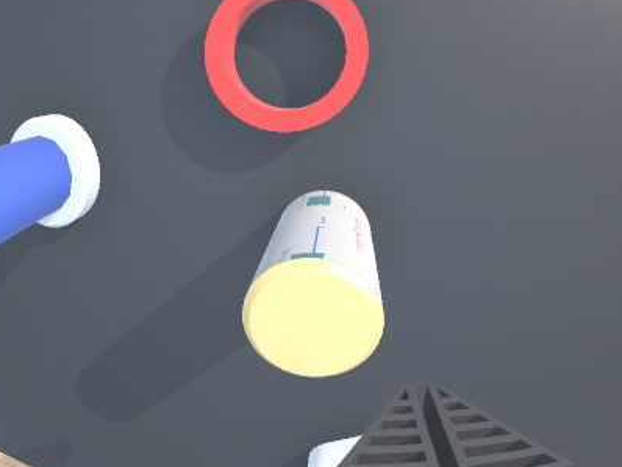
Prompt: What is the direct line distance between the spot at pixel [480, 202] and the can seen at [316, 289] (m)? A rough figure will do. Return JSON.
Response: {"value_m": 0.16}

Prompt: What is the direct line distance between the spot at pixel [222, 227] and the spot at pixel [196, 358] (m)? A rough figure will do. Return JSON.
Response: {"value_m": 0.13}

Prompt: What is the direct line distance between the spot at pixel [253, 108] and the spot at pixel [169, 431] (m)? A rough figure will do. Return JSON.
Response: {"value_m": 0.34}

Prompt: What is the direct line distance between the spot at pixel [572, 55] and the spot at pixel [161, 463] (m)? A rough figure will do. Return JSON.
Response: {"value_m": 0.56}

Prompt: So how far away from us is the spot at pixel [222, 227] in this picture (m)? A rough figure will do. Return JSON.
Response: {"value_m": 0.31}

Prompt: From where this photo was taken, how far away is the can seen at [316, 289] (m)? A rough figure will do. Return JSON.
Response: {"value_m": 0.18}

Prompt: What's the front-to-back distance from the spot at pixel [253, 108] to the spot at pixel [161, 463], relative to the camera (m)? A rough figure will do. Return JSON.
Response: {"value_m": 0.17}

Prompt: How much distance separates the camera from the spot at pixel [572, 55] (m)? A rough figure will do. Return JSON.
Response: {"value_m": 0.24}

